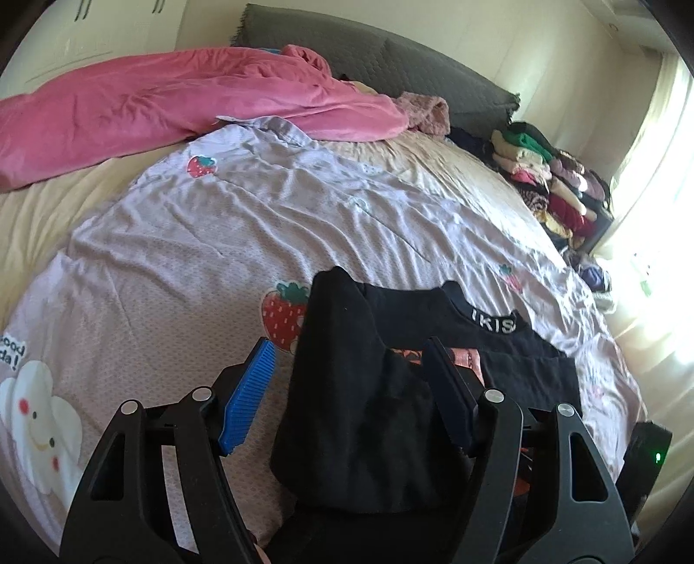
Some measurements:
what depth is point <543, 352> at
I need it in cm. 31 cm or so.
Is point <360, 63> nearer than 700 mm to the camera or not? no
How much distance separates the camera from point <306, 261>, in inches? Point <306, 261> sits about 11 in away.
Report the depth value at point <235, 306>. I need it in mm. Approximately 222 mm.
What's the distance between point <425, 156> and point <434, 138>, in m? Somewhere around 0.59 m.
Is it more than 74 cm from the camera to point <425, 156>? yes
